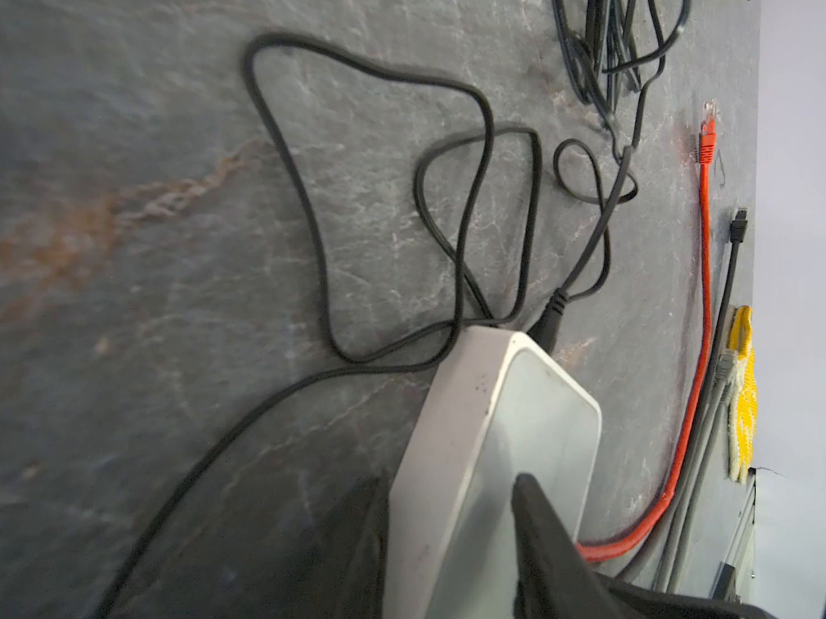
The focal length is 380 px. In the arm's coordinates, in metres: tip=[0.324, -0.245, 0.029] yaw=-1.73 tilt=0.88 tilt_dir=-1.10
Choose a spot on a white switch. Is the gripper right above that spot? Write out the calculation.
White switch: pixel (498, 437)
Spot straight below the gripper: (438, 504)
Offset right in the image ≈ 0.013 m
Offset up in the image ≈ 0.014 m
Image right, in the arm's axes = (cos(yaw), sin(yaw)) = (cos(-1.73), sin(-1.73)) = (-0.159, -0.987)
Image up, in the arm's axes = (-sin(yaw), cos(yaw)) = (0.987, -0.159)
Move = offset right × image right + offset up × image up = 0.013 × (-0.159, -0.987) + 0.014 × (0.987, -0.159) = (0.012, -0.015) m
New position = tip + move = (0.324, -0.245) + (0.012, -0.015) = (0.336, -0.260) m
Length of the move = √(0.012² + (-0.015)²) = 0.019 m
Lined up (within 0.02 m)? 0.019 < 0.02, so yes
